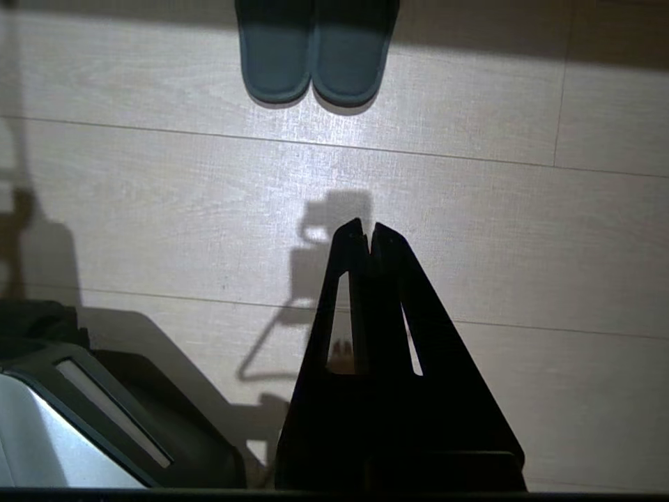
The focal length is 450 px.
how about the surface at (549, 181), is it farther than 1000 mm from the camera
Nope.
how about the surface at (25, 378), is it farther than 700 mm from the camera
Nope.
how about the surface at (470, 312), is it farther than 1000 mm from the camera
Nope.
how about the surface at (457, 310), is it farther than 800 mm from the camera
Nope.
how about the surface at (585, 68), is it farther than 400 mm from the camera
Yep.
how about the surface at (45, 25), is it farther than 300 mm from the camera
Yep.
